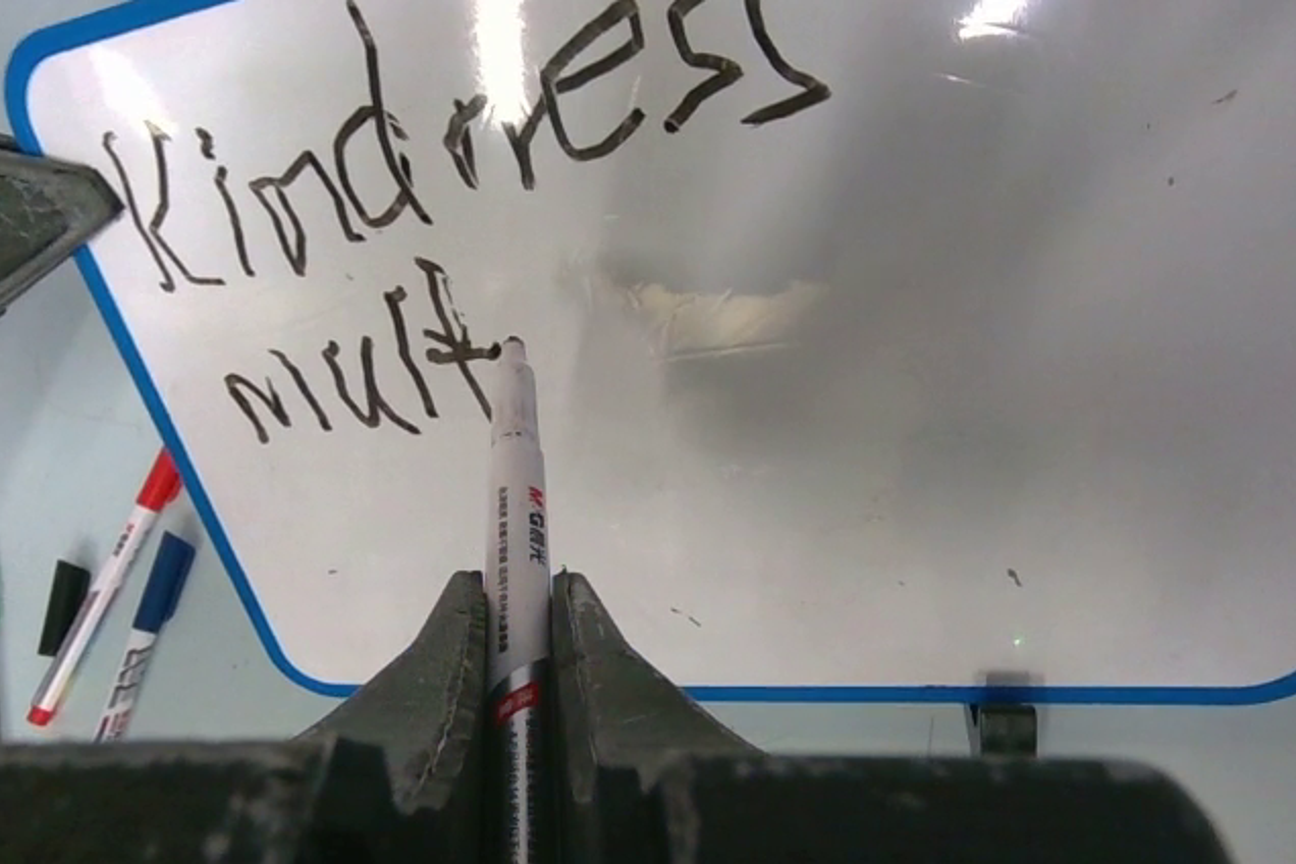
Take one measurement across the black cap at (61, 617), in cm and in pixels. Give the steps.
True size ≈ 4.0 cm
Edges: (52, 655), (75, 564)
Size in the image = √((75 - 52)² + (655 - 564)²) = 94 px
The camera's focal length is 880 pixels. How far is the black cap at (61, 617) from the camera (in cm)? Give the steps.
Depth = focal length · true size / size in the image = 880 · 4.0 / 94 = 37.4 cm
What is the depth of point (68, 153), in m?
0.215
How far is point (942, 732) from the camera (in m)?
0.246
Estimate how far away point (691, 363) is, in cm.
20.1
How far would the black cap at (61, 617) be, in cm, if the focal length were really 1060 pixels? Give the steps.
Depth = focal length · true size / size in the image = 1060 · 4.0 / 94 = 45.1 cm
